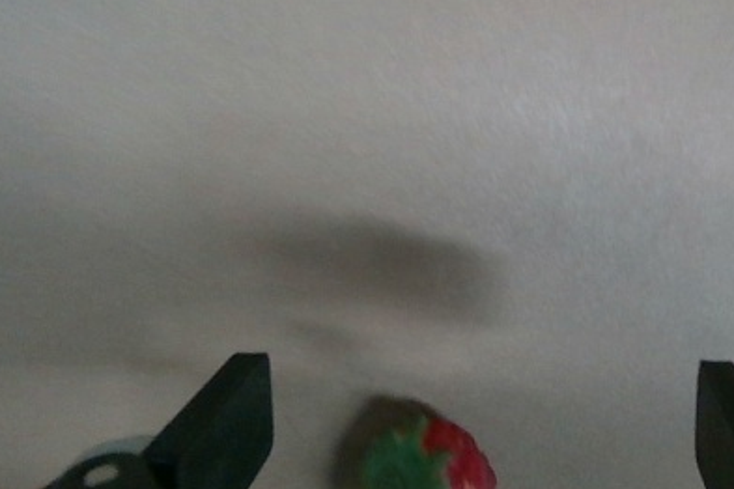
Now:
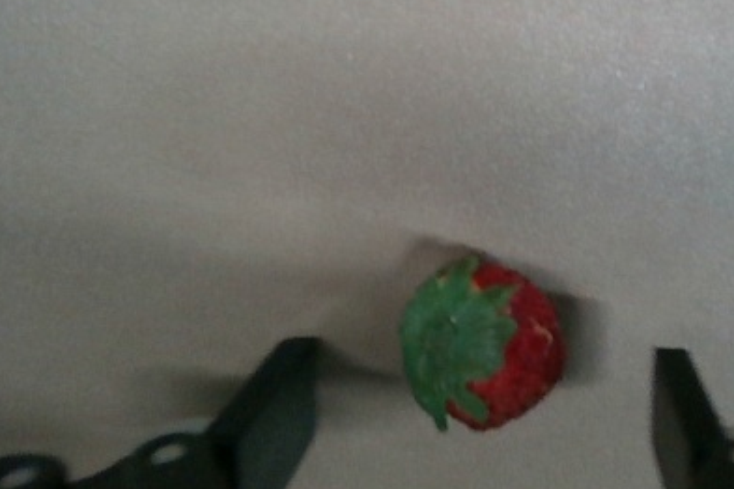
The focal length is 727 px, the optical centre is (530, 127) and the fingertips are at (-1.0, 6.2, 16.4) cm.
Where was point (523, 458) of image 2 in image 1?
out of view
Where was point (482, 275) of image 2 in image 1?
[429, 439]
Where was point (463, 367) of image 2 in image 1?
out of view
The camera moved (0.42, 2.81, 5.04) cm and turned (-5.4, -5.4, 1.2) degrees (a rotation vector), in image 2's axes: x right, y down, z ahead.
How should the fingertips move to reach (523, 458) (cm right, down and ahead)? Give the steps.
In image 1: out of view, so can't triangulate
Depth by eye ≈ 16.3 cm
Right of the camera = (x - centre x) × depth / focal length = (523 - 530) × 16.3 / 727 = -0.2 cm
Down from the camera = (y - centre y) × depth / focal length = (458 - 127) × 16.3 / 727 = 7.4 cm
From the fingertips = (right, down, depth) - fingertips = (-0.2, 7.4, 16.3) - (-1.0, 6.2, 16.4) = (0.8, 1.2, -0.1) cm
Is that point where the fingertips would close? maybe
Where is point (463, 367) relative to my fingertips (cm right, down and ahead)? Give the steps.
In image 1: out of view, so can't triangulate
Depth by eye ≈ 14.0 cm
Right of the camera = (x - centre x) × depth / focal length = (463 - 530) × 14.0 / 727 = -1.3 cm
Down from the camera = (y - centre y) × depth / focal length = (367 - 127) × 14.0 / 727 = 4.6 cm
From the fingertips = (right, down, depth) - fingertips = (-1.3, 4.6, 14.0) - (-1.0, 6.2, 16.4) = (-0.3, -1.6, -2.4) cm
Is that point where the fingertips would close? maybe
